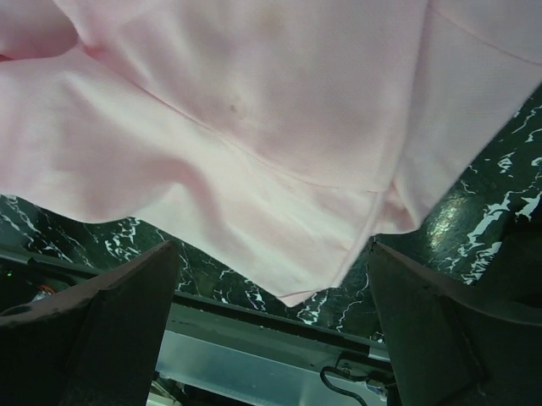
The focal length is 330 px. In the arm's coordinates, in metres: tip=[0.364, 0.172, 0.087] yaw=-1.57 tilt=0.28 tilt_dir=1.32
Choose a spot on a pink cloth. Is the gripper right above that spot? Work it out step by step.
Pink cloth: at (185, 95)
Where the gripper would land: (306, 147)
Offset right in the image: about -0.062 m
Offset up in the image: about 0.038 m
Image right, in the arm's axes = (cos(yaw), sin(yaw)) = (cos(-1.57), sin(-1.57)) = (0.001, -1.000)
Image up, in the arm's axes = (-sin(yaw), cos(yaw)) = (1.000, 0.001)
Move = offset right * image right + offset up * image up = -0.062 * (0.001, -1.000) + 0.038 * (1.000, 0.001) = (0.038, 0.062) m
Target = tip + move = (0.364, 0.172) + (0.038, 0.062) = (0.402, 0.234) m
Distance to move = sqrt(0.038^2 + 0.062^2) = 0.073 m
Lined up (within 0.02 m)? 0.073 >= 0.02, so no
